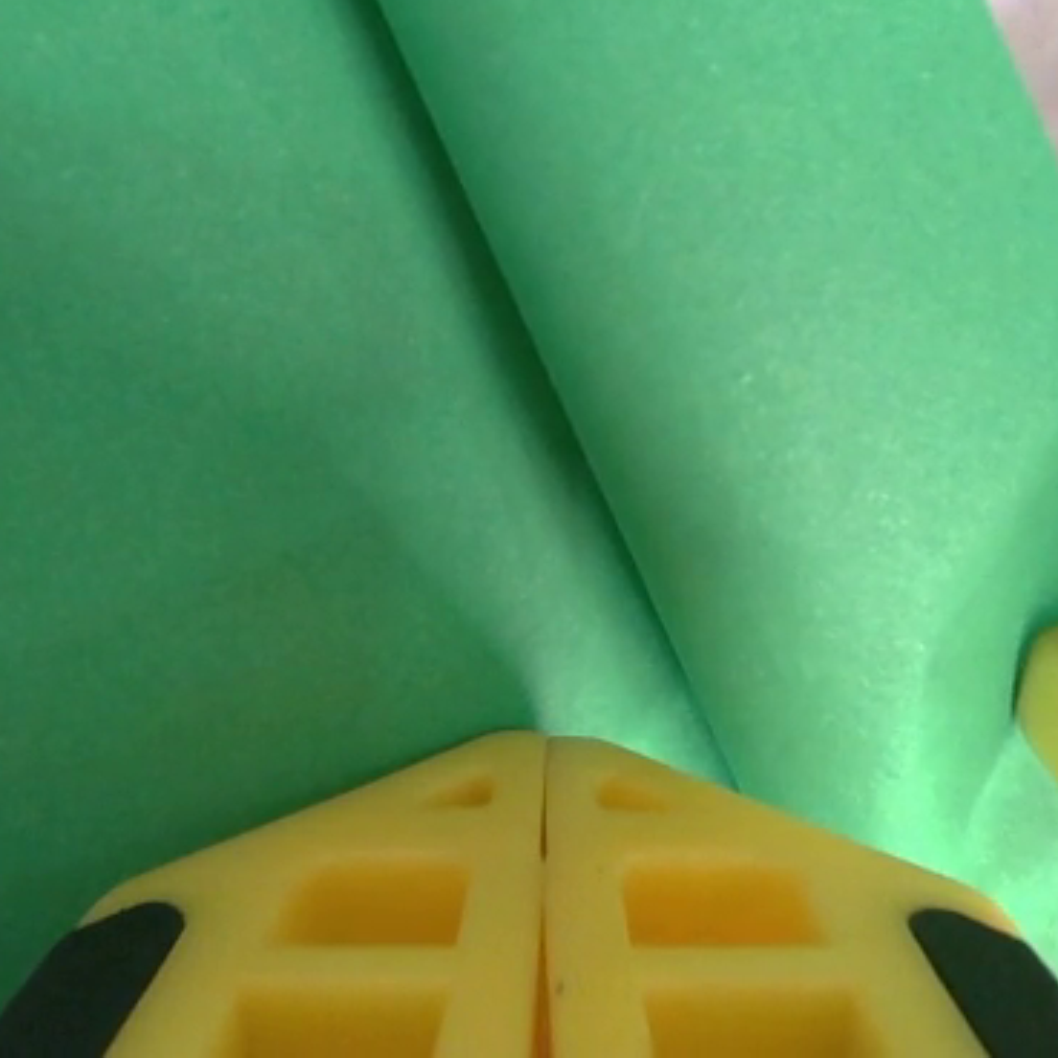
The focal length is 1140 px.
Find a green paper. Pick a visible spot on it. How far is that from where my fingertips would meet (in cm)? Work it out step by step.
Where the fingertips would meet: at (546, 790), depth ~ 9.4 cm
Green paper: at (711, 67), depth ~ 6.7 cm
Ahead = object depth - fingertip depth = 6.7 - 9.4 = -2.7 cm
Right of the fingertips ~ 1.0 cm
Down from the fingertips ~ -5.3 cm
Straight-line distance = sqrt(ahead**2 + right**2 + down**2) = sqrt((-2.7)**2 + 1.0**2 + (-5.3)**2) = 6.0 cm
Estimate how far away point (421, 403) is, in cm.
7.6
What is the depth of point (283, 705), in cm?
7.5
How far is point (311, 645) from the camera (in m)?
0.075
